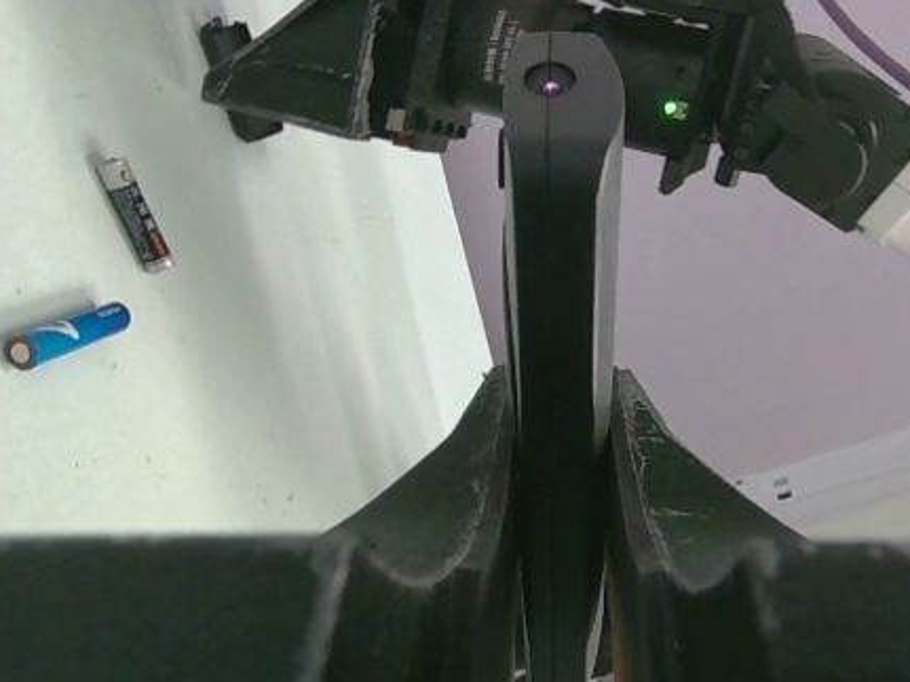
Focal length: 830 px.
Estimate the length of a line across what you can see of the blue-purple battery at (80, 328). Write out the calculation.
Real size ≈ 4.2 cm
Edge pixels: (5, 358), (127, 310)
Size in the image = √((127 - 5)² + (358 - 310)²) = 131 px
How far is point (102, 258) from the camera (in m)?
0.28
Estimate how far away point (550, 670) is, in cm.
11.6
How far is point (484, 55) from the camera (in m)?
0.34
